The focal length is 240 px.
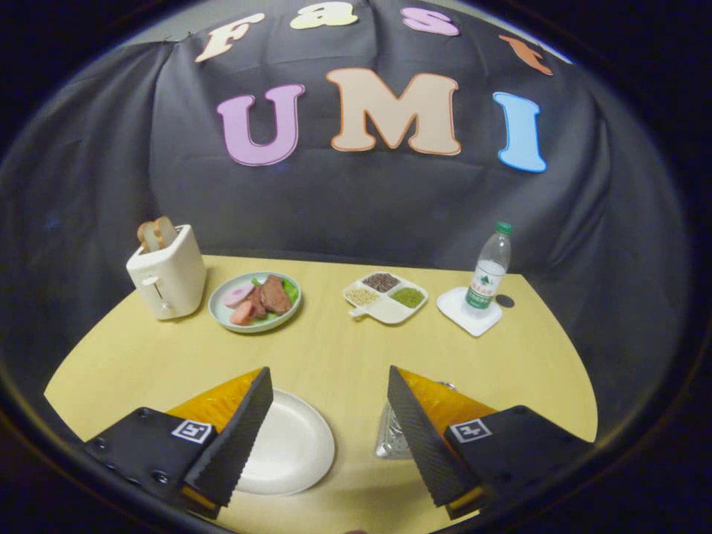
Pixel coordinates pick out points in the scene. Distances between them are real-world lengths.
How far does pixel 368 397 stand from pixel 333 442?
0.355ft

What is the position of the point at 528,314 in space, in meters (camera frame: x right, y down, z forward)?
(0.428, 0.125, 0.478)

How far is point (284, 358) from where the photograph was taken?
37.6cm

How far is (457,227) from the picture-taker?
2.191ft

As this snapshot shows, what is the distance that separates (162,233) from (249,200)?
12.84 inches

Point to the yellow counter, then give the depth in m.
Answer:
[334, 348], 0.406 m

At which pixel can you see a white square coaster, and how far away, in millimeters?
(469, 313), 479 millimeters

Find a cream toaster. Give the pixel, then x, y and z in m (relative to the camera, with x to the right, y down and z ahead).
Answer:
(166,277), at (-0.378, 0.020, 0.380)

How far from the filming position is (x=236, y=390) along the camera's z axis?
0.327 ft

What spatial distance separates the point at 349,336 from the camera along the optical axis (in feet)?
1.436

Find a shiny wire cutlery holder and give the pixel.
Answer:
(391, 438)

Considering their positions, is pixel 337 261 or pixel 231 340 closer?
pixel 231 340

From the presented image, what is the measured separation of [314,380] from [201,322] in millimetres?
293

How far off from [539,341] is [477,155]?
555 mm

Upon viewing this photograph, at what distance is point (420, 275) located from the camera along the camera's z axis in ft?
2.125

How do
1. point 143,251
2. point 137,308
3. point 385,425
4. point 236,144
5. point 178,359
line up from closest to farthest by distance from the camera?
point 385,425 → point 178,359 → point 143,251 → point 137,308 → point 236,144

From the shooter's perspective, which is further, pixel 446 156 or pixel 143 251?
pixel 446 156

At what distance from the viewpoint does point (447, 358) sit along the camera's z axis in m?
0.384

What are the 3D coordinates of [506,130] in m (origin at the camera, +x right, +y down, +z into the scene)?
(0.430, -0.443, 0.474)

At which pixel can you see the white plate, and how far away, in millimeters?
[293,448], 218 millimeters

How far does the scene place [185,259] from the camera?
1.458ft

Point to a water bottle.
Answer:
[489, 271]

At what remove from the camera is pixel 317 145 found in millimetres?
581
